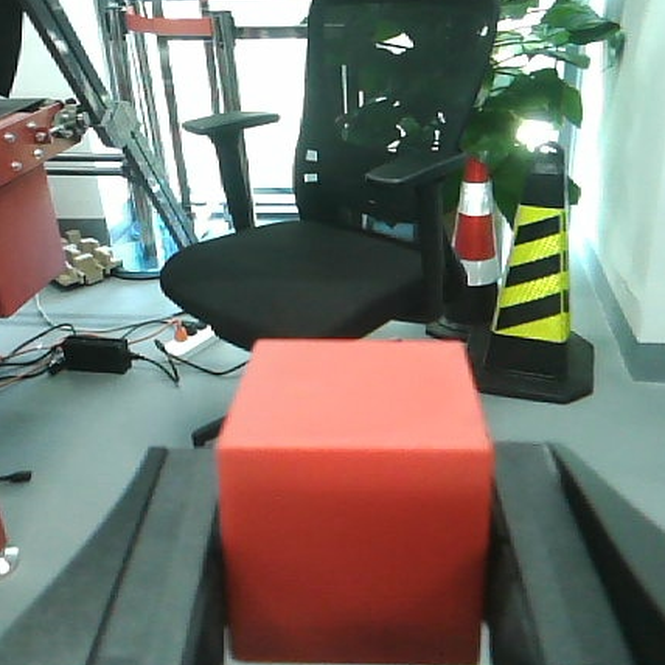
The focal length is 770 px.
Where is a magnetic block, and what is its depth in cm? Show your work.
Pixel: (355, 445)
Edges: (221, 502), (490, 502)
Apparent size = 490 − 221 = 269 px
Physical size ≈ 3.0 cm
Depth = focal length × physical size ÷ apparent size = 770 × 3.0 ÷ 269 = 8.6 cm
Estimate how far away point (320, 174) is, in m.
1.761
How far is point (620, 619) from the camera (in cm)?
7.7
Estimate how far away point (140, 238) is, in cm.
279.2
